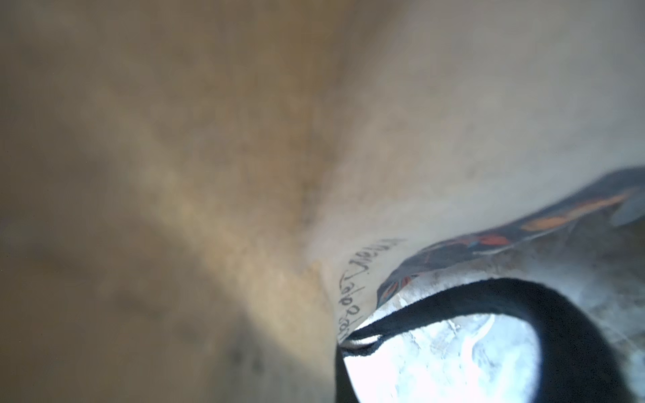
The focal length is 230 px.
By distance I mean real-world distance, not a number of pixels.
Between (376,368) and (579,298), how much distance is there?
0.570ft

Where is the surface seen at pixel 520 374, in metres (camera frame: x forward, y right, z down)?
(0.144, 0.130, 0.104)

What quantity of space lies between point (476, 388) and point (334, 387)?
0.17m

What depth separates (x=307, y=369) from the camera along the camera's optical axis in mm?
62

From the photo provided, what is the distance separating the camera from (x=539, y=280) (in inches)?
5.72

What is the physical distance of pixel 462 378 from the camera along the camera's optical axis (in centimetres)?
17.0

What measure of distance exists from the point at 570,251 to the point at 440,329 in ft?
0.34

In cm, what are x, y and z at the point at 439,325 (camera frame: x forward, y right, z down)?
(19.0, 10.3, 9.9)

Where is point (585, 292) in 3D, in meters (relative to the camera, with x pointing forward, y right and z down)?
(0.129, 0.153, 0.049)

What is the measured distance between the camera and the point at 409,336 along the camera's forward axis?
0.689 feet

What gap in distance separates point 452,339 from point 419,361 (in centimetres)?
3.9

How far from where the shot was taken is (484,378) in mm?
159

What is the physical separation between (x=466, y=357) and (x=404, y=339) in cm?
5.4

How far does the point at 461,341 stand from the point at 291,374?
0.17m

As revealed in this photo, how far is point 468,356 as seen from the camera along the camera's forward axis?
0.556 ft

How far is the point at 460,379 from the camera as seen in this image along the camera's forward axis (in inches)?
6.74

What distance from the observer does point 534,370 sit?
140mm

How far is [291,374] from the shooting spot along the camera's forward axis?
2.37 inches
